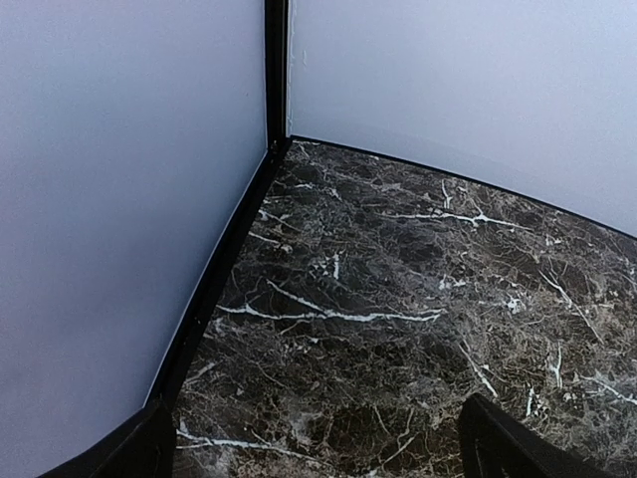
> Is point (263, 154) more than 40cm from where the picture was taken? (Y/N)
Y
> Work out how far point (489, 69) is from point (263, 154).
43.0cm
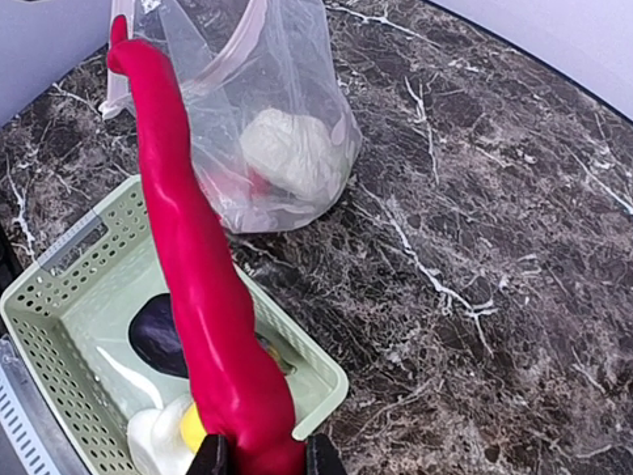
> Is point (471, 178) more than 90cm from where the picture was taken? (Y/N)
N
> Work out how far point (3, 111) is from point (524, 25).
87.2cm
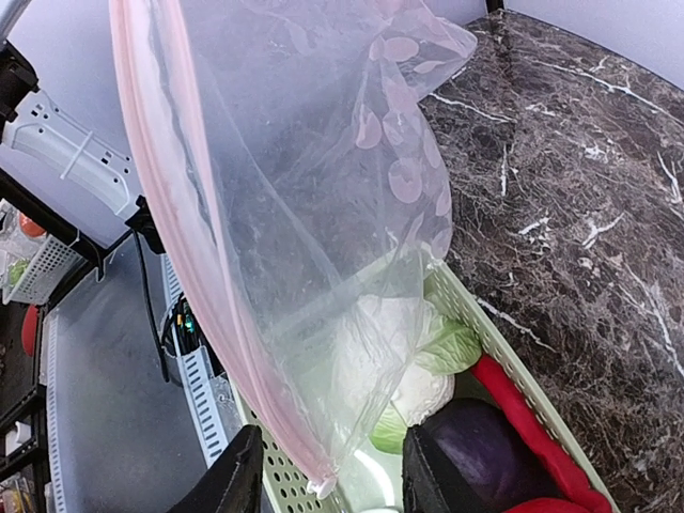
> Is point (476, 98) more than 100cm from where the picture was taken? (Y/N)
N
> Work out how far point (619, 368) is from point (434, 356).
18.6cm
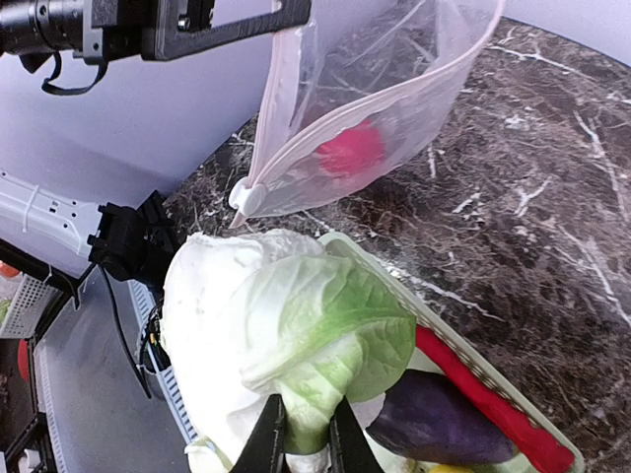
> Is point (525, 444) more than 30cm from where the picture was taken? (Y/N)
N
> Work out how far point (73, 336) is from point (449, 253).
69.3cm
